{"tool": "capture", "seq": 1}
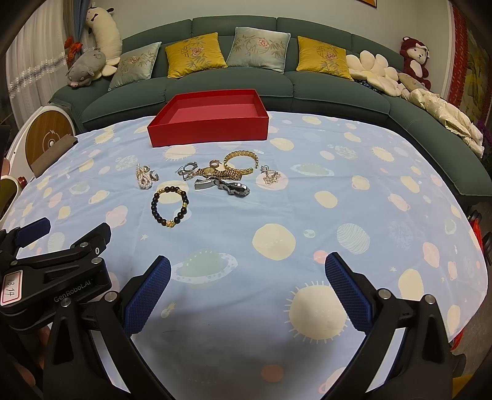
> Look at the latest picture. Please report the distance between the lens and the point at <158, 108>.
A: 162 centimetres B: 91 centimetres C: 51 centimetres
B
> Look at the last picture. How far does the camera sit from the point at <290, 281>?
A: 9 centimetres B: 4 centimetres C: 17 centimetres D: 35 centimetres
C
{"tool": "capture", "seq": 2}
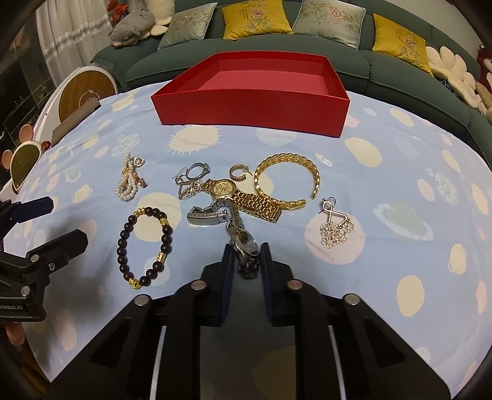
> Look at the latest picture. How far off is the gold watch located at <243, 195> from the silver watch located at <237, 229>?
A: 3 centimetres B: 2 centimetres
A
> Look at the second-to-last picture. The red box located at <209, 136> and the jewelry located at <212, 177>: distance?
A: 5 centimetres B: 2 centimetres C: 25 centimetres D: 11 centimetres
D
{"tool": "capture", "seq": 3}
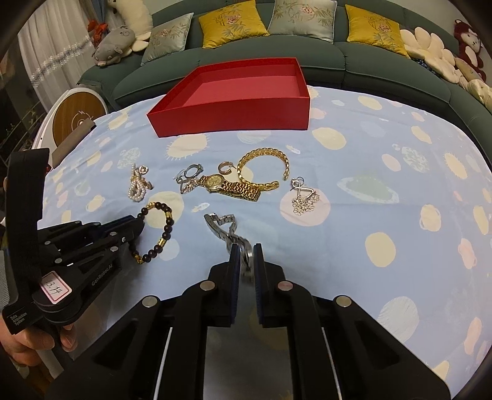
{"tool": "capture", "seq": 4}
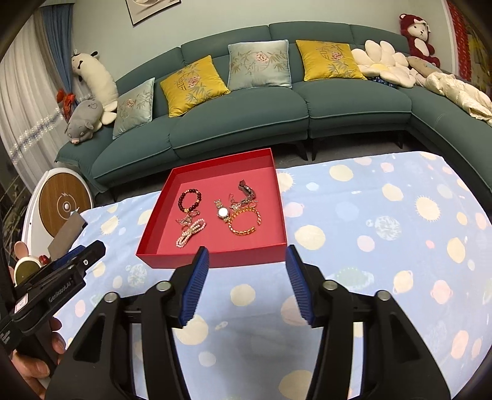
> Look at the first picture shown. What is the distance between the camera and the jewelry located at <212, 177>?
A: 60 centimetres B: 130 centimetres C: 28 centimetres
C
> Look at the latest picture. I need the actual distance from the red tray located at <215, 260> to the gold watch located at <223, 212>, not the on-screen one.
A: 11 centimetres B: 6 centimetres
A
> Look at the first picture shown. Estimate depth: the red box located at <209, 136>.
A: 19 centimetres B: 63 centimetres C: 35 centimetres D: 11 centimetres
C
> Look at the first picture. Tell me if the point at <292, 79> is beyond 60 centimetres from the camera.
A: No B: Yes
B
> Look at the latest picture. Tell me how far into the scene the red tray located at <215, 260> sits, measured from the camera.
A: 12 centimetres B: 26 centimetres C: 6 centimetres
B
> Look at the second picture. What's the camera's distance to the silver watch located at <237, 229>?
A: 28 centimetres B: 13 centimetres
B
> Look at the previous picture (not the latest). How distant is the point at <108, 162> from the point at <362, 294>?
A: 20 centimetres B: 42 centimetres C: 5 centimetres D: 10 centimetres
B
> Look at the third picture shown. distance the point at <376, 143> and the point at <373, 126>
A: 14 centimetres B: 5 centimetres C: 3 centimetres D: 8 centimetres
B
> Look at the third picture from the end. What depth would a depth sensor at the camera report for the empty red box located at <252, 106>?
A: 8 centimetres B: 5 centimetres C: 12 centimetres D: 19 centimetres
D
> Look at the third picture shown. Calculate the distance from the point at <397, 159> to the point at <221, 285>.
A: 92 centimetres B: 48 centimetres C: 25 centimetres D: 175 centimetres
C
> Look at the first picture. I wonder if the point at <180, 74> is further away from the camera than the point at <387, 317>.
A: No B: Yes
B
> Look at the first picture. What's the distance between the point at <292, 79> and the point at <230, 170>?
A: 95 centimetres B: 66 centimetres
A
